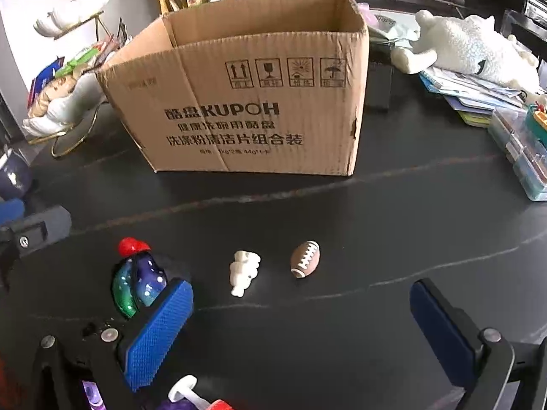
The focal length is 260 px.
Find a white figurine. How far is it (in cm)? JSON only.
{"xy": [244, 266], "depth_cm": 18.9}
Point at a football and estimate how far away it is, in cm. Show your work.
Position in the image: (305, 259)
Opposite edges: (305, 242), (305, 276)
Apparent size = 276 - 242 = 34 px
Real size: about 2.6 cm
Distance = focal length * real size / apparent size = 260 * 2.6 / 34 = 19.9 cm
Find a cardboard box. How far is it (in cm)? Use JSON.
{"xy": [253, 83], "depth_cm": 17.1}
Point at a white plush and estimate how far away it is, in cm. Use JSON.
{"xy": [467, 45], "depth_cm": 30.5}
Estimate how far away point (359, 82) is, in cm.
16.5
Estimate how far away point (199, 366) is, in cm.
15.7
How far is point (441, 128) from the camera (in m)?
0.309
